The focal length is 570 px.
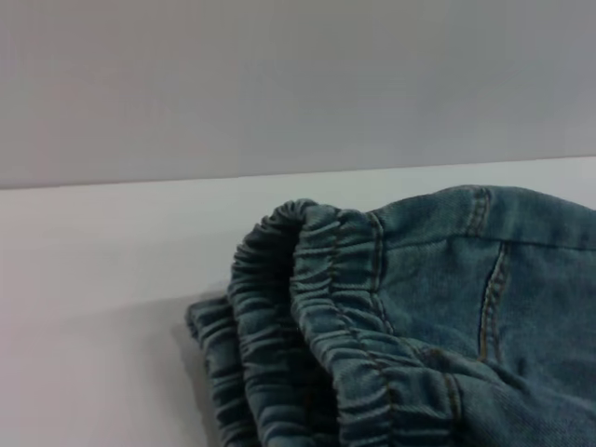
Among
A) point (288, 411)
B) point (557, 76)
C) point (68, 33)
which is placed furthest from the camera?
point (557, 76)

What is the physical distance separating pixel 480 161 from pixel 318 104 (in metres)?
0.201

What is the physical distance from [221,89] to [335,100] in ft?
0.318

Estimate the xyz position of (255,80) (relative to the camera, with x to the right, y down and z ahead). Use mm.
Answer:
(-26, -107, 416)

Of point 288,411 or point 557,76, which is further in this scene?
point 557,76

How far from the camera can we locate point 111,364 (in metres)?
0.295

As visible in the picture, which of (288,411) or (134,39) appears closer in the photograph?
(288,411)

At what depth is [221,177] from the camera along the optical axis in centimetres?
46.5

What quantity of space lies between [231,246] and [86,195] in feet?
0.367

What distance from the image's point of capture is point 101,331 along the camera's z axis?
0.314m

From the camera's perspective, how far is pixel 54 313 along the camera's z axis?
1.049ft

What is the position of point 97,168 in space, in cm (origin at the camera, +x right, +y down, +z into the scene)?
(-14.3, -4.3, 42.0)

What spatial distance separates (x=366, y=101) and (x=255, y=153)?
101 millimetres

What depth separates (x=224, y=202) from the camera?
0.431m

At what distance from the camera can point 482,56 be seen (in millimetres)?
478

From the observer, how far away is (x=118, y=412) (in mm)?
274

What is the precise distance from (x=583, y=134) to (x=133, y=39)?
465mm

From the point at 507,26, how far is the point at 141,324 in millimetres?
368

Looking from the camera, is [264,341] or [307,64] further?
[307,64]

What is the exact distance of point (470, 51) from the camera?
47.1cm

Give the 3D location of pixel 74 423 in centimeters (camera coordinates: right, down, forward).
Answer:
(-9.9, 9.0, 26.2)

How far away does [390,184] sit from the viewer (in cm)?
49.7

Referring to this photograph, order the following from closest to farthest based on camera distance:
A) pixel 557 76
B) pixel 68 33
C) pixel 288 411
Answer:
1. pixel 288 411
2. pixel 68 33
3. pixel 557 76
